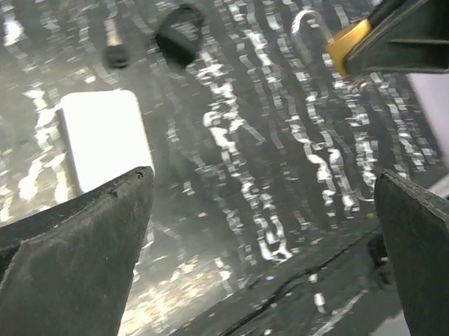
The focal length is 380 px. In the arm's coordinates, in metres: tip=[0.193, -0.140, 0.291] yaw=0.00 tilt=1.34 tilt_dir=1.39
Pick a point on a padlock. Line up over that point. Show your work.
Padlock: at (346, 47)
Going straight down, the gripper lands at: (93, 243)
Gap right in the image ≈ 0.099 m
Gap up in the image ≈ 0.124 m
Image right, in the arm's axes = (cos(yaw), sin(yaw)) = (cos(0.00), sin(0.00)) = (1.000, 0.000)
Image up, in the arm's axes = (-sin(yaw), cos(yaw)) = (0.000, 1.000)
Move = gap right × image right + gap up × image up = 0.099 × (1.000, 0.000) + 0.124 × (0.000, 1.000) = (0.099, 0.124) m
Goal = tip + move = (0.193, -0.140) + (0.099, 0.124) = (0.292, -0.016) m
Distance to move = √(0.099² + 0.124²) = 0.159 m
Already lined up (within 0.02 m)? 0.159 ≥ 0.02, so no
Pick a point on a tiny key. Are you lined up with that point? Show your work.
Tiny key: at (116, 49)
Going straight down, the gripper lands at: (93, 243)
Gap right in the image ≈ -0.013 m, ignoring height (the point only appears right of the landing spot because of the viewpoint)
Gap up in the image ≈ 0.217 m
Image right, in the arm's axes = (cos(yaw), sin(yaw)) = (cos(0.00), sin(0.00)) = (1.000, 0.000)
Image up, in the arm's axes = (-sin(yaw), cos(yaw)) = (0.000, 1.000)
Move = gap right × image right + gap up × image up = -0.013 × (1.000, 0.000) + 0.217 × (0.000, 1.000) = (-0.013, 0.217) m
Goal = tip + move = (0.193, -0.140) + (-0.013, 0.217) = (0.180, 0.077) m
Distance to move = √((-0.013)² + 0.217²) = 0.217 m
Lined up (within 0.02 m)? 0.217 ≥ 0.02, so no
